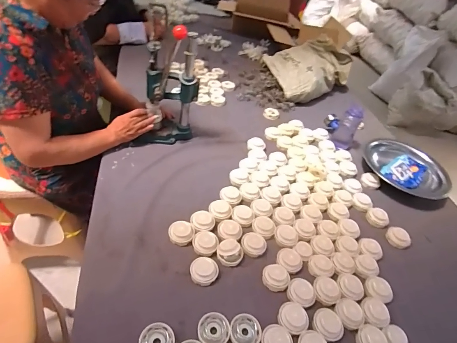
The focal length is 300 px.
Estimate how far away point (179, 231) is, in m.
0.702
